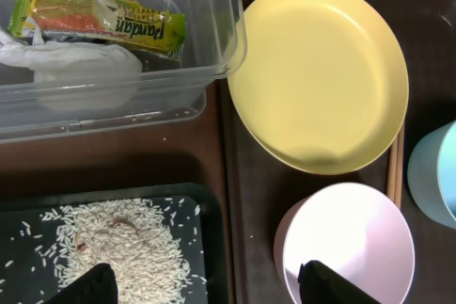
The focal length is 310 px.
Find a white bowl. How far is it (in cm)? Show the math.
Pixel: (344, 230)
Opposite edges: (273, 251), (412, 245)
Span in pixels = sqrt((412 - 273)^2 + (251 - 245)^2) = 139 px
Physical span: about 12.1 cm
Depth = focal length * physical span / span in pixels = 310 * 12.1 / 139 = 27.0 cm
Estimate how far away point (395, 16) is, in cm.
32.9
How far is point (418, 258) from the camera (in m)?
0.309
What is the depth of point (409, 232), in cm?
26.1
